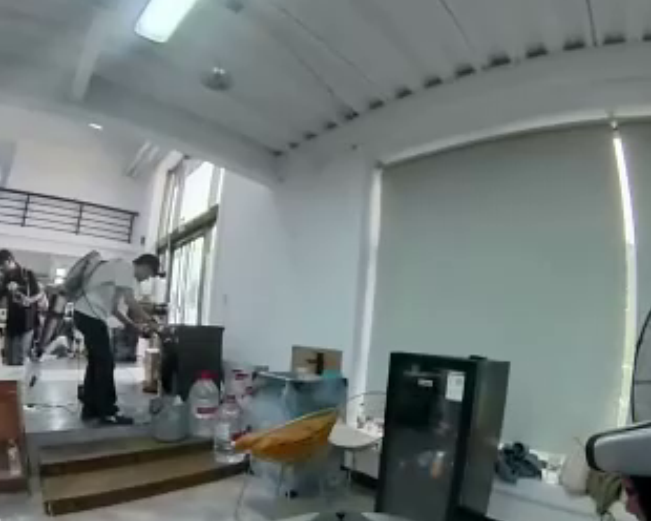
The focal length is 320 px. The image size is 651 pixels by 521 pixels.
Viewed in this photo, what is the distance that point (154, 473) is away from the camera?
5.379ft

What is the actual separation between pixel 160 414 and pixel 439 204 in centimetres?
265.4

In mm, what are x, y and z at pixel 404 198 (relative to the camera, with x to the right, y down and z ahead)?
(621, -509, 2575)

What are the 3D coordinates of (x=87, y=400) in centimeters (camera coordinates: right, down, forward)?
(-203.3, 103.9, 212.2)

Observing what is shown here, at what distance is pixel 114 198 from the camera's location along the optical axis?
636.4cm

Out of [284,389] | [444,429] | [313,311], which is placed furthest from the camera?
[313,311]

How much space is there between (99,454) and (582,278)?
10.786ft

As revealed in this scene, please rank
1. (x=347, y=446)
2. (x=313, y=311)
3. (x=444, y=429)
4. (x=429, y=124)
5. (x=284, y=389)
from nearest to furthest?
(x=444, y=429), (x=347, y=446), (x=284, y=389), (x=429, y=124), (x=313, y=311)

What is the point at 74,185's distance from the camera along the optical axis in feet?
18.99

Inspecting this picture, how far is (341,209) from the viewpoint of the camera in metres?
2.75

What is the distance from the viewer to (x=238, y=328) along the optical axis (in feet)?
11.32

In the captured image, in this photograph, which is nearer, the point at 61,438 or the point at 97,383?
the point at 61,438

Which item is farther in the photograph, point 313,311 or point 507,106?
point 313,311

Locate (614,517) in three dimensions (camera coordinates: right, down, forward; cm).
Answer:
(145.7, 114.0, 86.1)

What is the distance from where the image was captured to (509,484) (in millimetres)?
1298

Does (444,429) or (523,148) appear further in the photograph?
(523,148)

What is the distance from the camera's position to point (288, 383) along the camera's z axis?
1.92 meters

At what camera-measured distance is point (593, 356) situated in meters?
1.41

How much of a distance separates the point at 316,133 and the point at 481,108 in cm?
147.9

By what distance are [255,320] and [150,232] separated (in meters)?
4.89

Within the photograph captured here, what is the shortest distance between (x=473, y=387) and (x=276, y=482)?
167.8cm

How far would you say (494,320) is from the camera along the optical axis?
1.86 meters

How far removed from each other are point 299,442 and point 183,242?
5218mm
